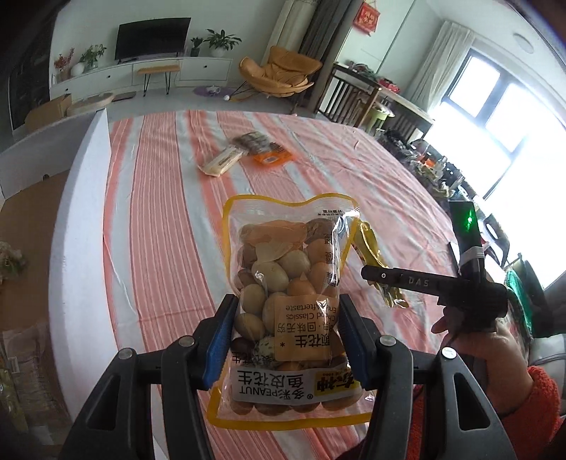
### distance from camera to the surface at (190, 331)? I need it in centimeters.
19.3

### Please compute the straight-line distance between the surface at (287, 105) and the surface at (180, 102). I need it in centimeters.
117.4

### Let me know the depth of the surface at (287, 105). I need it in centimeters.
213.1

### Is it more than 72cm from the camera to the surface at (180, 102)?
Yes

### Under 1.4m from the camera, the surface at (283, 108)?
No

